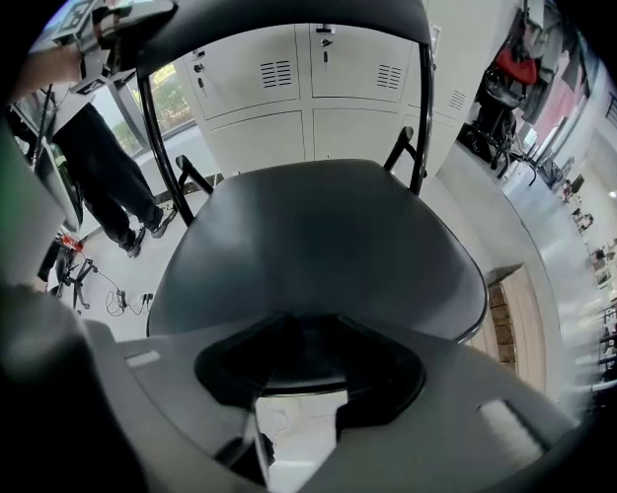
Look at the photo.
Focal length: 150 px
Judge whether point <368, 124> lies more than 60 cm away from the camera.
No.

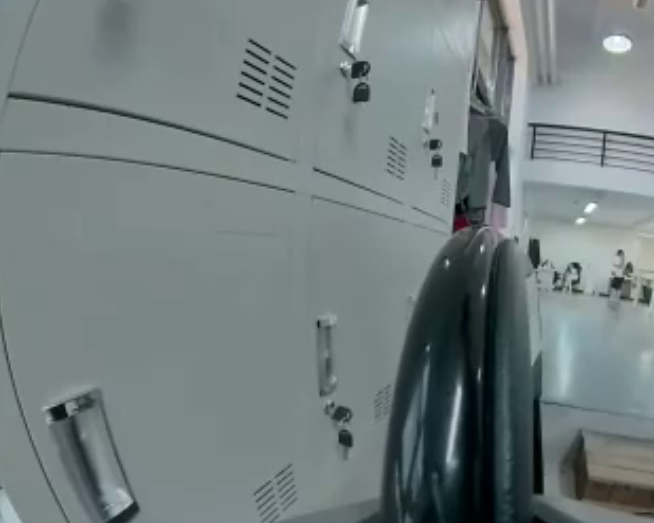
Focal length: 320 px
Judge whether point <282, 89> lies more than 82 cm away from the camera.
No.

